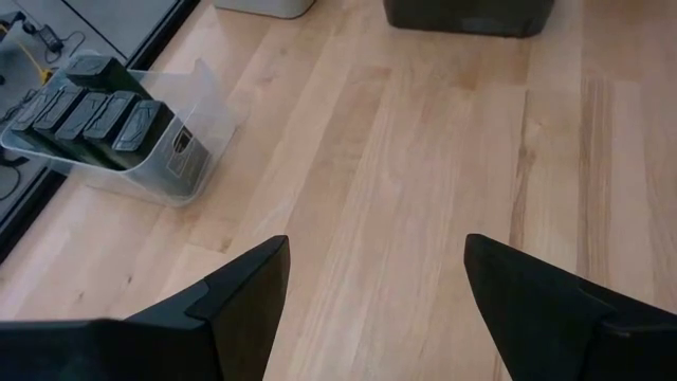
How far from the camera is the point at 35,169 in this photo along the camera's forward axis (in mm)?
412

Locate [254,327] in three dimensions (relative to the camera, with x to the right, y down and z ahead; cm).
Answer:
(-2.0, 3.1, 8.1)

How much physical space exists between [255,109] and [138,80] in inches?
5.56

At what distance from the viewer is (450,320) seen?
0.822ft

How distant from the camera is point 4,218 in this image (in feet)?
1.242

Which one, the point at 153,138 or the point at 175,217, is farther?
the point at 175,217

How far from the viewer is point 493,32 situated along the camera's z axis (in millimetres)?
373

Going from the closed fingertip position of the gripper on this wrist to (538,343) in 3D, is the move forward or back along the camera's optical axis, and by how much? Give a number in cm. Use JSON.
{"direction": "back", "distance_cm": 3.9}

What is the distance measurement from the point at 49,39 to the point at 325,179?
307.6 centimetres

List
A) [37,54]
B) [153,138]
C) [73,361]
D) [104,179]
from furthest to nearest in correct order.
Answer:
[37,54] → [104,179] → [153,138] → [73,361]

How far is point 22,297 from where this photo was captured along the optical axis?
0.336m

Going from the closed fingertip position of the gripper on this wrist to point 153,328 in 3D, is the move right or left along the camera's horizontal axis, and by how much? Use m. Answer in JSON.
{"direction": "left", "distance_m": 0.036}

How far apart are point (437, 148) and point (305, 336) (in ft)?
0.664

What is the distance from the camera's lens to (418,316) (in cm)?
25.6

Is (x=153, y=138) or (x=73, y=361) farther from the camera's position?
(x=153, y=138)

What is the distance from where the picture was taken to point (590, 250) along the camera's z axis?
25.4cm

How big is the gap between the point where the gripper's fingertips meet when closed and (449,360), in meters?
0.174

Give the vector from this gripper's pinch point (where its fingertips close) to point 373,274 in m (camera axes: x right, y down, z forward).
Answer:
(0.016, 0.046, 0.168)

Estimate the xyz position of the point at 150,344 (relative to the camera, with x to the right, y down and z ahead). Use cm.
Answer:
(-2.5, 2.0, 4.5)

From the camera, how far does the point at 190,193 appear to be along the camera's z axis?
349 millimetres

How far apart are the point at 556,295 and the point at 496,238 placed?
0.733 ft

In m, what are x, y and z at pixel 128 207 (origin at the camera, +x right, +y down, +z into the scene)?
(-0.228, 0.015, 0.365)

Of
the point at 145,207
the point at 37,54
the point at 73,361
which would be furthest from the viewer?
the point at 37,54

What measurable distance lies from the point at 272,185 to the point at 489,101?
23.1cm

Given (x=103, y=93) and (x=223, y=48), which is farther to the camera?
(x=223, y=48)

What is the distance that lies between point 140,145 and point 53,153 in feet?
0.413

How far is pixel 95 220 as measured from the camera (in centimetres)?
36.7
